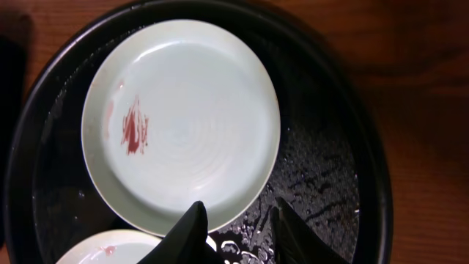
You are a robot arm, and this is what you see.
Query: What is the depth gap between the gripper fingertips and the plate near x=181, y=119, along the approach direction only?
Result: Roughly 13.1 centimetres
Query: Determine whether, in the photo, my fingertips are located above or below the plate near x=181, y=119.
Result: Below
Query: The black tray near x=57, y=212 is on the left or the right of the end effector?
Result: Left
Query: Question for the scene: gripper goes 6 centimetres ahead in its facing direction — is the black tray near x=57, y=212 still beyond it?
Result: Yes
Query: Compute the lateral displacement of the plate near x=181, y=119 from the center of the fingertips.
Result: Left: 4.8 centimetres
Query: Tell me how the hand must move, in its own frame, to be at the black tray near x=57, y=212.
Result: Left: 18.4 centimetres / down: 10.9 centimetres / forward: 11.6 centimetres
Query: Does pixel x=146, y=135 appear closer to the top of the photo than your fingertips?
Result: Yes
